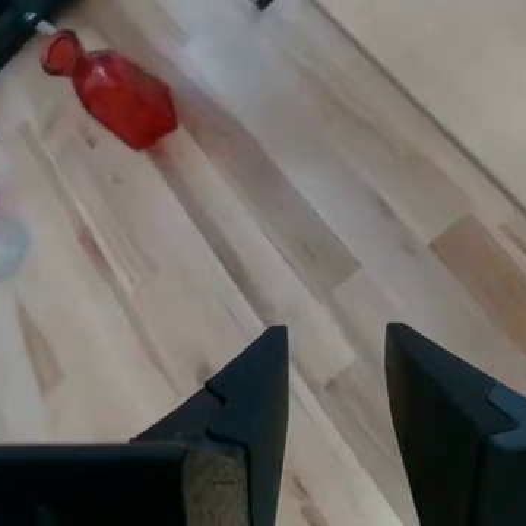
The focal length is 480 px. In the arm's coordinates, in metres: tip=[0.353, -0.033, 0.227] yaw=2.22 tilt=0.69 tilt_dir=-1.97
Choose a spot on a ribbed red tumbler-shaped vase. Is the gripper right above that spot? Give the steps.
Ribbed red tumbler-shaped vase: at (126, 97)
Spot straight below the gripper: (441, 363)
Gap right in the picture ≈ -0.230 m
Gap up in the picture ≈ 0.213 m
Picture right, in the arm's axes = (cos(yaw), sin(yaw)) = (cos(2.22), sin(2.22)) = (-0.605, 0.797)
Picture up, in the arm's axes = (-sin(yaw), cos(yaw)) = (-0.797, -0.605)
Move = gap right × picture right + gap up × picture up = -0.230 × (-0.605, 0.797) + 0.213 × (-0.797, -0.605) = (-0.031, -0.312) m
Goal = tip + move = (0.353, -0.033) + (-0.031, -0.312) = (0.322, -0.345) m
Length of the move = √((-0.031)² + (-0.312)²) = 0.314 m
Lined up (within 0.02 m)? 0.314 ≥ 0.02, so no
